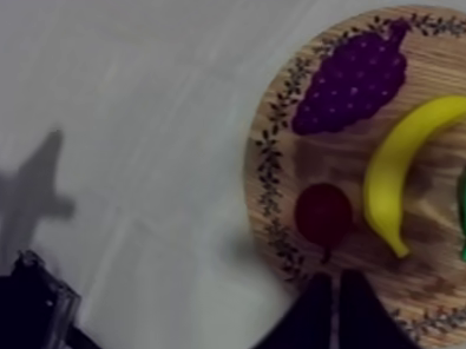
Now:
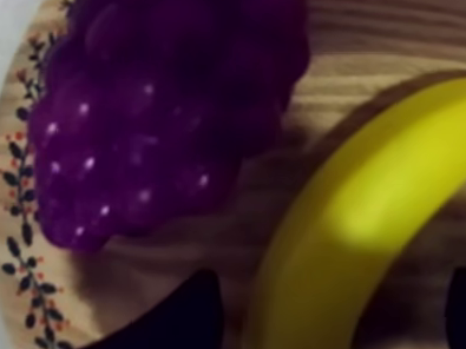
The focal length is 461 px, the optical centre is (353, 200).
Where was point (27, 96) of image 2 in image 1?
[291, 77]
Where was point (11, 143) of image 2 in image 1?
[278, 93]
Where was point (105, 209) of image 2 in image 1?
[334, 109]
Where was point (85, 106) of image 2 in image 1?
[340, 74]
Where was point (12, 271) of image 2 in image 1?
[260, 144]
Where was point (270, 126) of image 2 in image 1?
[391, 96]
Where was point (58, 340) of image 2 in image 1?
[273, 178]
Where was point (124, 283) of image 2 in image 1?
[315, 156]
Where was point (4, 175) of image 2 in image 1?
[271, 104]
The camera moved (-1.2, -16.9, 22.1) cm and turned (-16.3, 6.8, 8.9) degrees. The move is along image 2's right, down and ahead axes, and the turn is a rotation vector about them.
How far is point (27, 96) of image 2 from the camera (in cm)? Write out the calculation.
Match in image 1: (291, 77)
Lens distortion: too large to triangulate
Depth: about 13.0 cm
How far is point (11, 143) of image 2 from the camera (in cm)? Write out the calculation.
Match in image 1: (278, 93)
Lens distortion: too large to triangulate
Depth: about 13.2 cm
